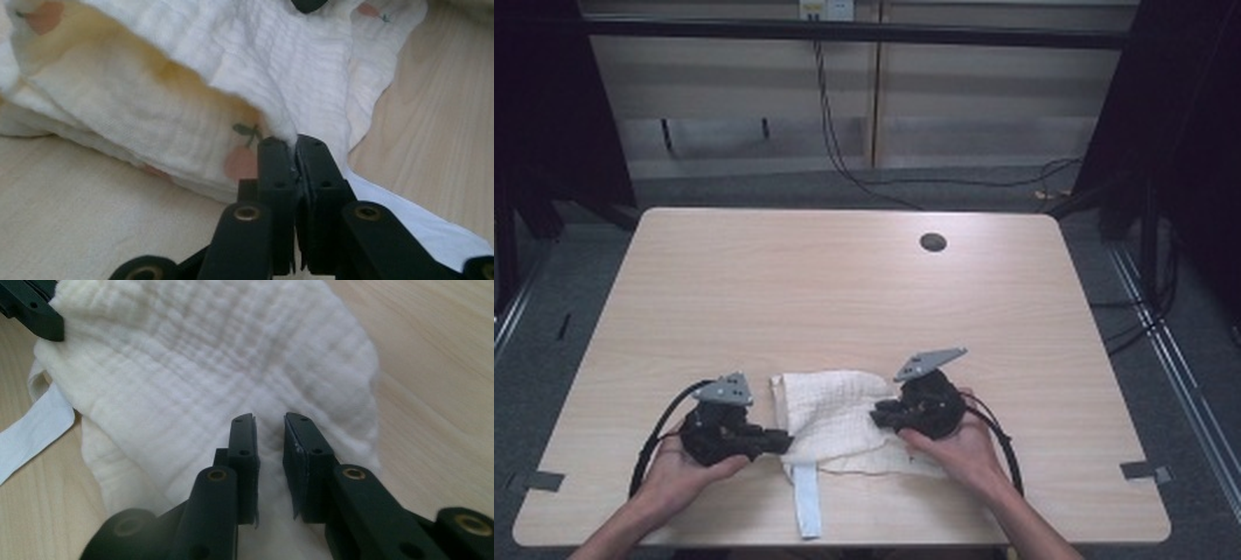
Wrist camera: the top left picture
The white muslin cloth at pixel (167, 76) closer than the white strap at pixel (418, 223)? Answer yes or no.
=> Yes.
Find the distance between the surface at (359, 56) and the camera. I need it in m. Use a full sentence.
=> The depth at the surface at (359, 56) is 0.194 m.
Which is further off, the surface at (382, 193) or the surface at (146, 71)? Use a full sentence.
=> Between the surface at (382, 193) and the surface at (146, 71), the one lying at greater depth is the surface at (382, 193).
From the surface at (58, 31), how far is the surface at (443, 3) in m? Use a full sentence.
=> As the crow flies, the surface at (58, 31) to the surface at (443, 3) is 0.283 m.
